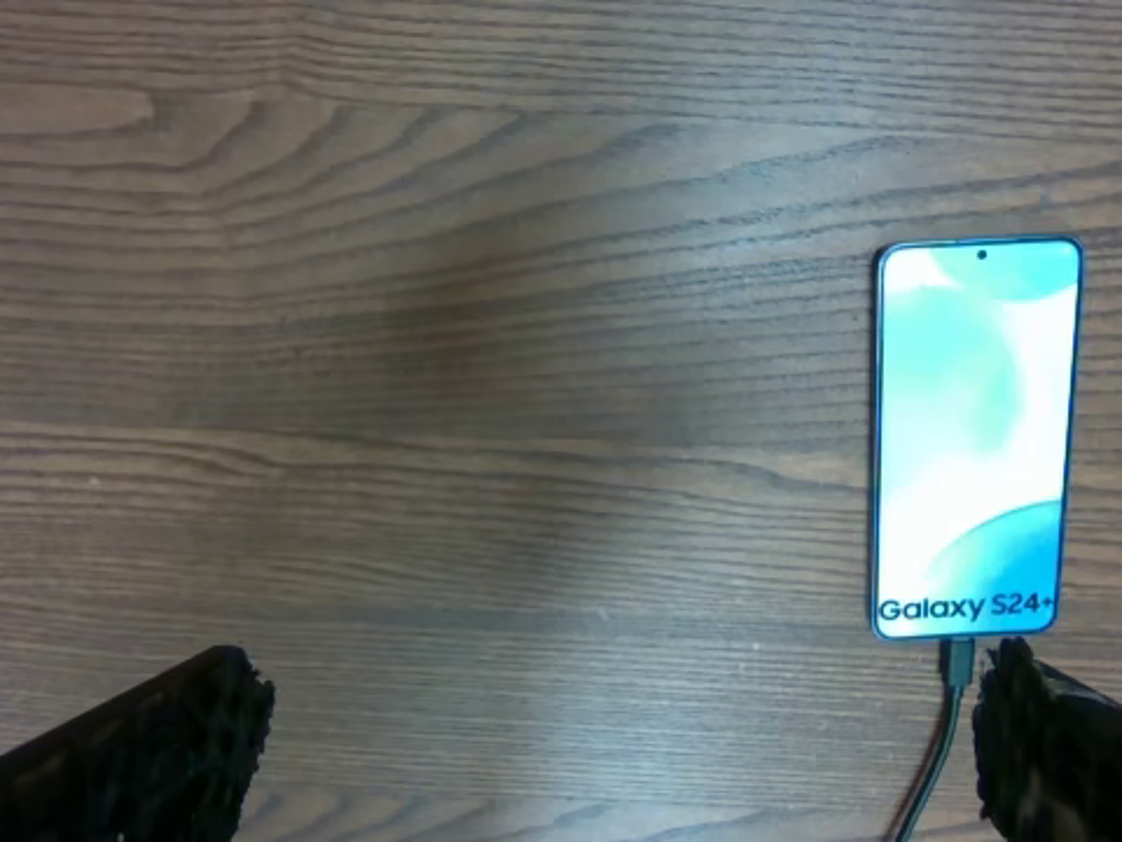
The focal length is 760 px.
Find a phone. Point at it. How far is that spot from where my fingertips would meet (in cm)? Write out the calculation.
Where the fingertips would meet: at (623, 691), depth ≈ 9.5 cm
Phone: at (973, 295), depth ≈ 27.7 cm
Forward = object depth - fingertip depth = 27.7 - 9.5 = 18.2 cm
Right of the fingertips ≈ 12.6 cm
Down from the fingertips ≈ -8.0 cm
Straight-line distance = √(forward² + right² + down²) = √(18.2² + 12.6² + (-8.0)²) = 23.5 cm
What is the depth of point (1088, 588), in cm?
31.3
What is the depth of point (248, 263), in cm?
28.0
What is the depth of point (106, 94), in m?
0.267
